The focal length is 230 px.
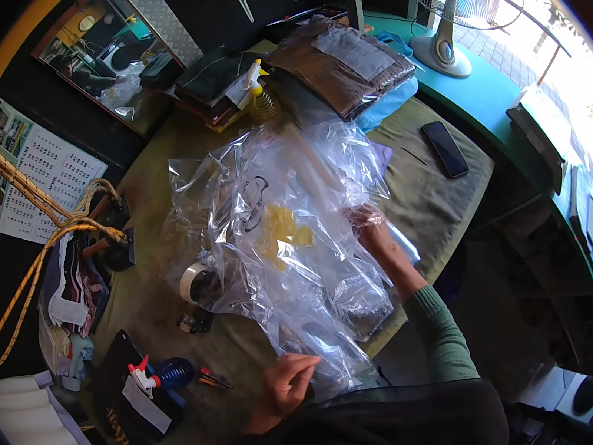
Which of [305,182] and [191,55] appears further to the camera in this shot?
[191,55]

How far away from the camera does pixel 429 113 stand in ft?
1.694

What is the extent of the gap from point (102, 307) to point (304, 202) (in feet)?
2.474

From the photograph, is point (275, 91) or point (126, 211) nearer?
point (275, 91)

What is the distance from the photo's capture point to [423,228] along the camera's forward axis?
0.474 m

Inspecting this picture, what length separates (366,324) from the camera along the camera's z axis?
435 mm

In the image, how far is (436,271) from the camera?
451mm

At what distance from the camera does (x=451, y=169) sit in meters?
0.485

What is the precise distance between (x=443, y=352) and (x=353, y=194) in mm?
320

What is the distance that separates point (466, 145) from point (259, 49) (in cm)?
78.2

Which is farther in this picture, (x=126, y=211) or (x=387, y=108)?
(x=126, y=211)

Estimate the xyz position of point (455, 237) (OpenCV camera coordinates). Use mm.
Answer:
(386, 31, 456)

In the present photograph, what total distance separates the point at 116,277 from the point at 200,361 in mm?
410

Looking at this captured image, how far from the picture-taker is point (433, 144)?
50.5 centimetres

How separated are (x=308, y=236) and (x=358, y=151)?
25.7cm

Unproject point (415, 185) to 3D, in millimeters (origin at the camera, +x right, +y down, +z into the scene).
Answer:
(294, -95, 505)

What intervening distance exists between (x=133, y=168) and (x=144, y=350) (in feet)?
2.077

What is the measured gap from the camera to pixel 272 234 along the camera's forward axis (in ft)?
1.337

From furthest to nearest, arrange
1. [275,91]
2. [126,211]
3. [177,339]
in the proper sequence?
1. [126,211]
2. [275,91]
3. [177,339]

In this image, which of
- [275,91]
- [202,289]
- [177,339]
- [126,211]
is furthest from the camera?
[126,211]

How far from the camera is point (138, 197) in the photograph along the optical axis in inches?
25.33

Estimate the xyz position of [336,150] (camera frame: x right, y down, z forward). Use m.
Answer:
(0.086, -0.153, 0.465)

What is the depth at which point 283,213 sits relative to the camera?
0.423 metres
